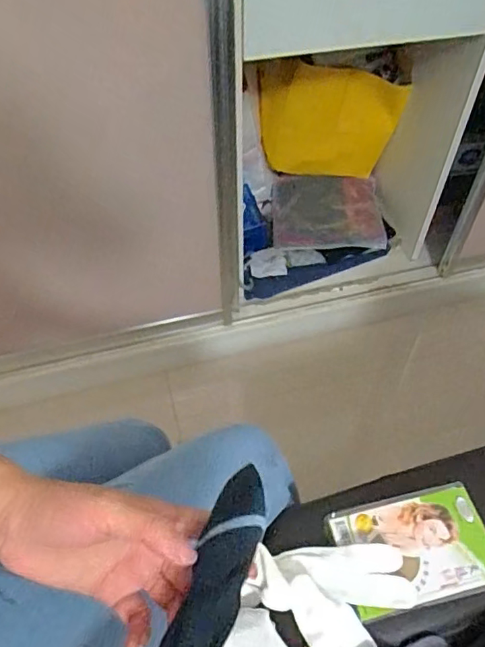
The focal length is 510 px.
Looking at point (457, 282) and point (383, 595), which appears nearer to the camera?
point (383, 595)

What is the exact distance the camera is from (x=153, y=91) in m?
0.787

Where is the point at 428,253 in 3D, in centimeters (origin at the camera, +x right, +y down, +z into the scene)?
(49.0, -18.4, 134.0)

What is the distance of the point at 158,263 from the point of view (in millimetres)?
1067

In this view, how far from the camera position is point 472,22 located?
926mm

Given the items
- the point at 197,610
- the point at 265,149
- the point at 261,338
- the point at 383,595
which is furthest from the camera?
the point at 265,149

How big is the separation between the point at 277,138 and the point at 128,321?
671 millimetres

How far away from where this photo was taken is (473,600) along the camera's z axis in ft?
1.382

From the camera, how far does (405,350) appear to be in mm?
1309

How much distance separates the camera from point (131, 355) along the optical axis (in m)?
1.175

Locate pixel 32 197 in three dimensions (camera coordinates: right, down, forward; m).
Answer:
(-0.350, -0.209, 0.868)

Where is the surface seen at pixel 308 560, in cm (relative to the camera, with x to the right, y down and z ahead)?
(5.6, 20.0, 42.4)

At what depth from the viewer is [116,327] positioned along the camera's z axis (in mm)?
1127

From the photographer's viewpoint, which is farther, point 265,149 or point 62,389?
point 265,149

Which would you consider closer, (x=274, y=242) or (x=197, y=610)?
(x=197, y=610)

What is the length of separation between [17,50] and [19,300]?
18.62 inches

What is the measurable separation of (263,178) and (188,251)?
46.1 centimetres

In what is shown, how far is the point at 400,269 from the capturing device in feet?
4.283

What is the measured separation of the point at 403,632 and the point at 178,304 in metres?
0.840

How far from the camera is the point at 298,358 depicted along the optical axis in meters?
1.320

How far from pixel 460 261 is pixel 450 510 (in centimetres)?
95.8

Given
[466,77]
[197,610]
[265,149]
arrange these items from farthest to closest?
[265,149] > [466,77] > [197,610]

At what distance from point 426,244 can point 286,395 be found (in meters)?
0.540
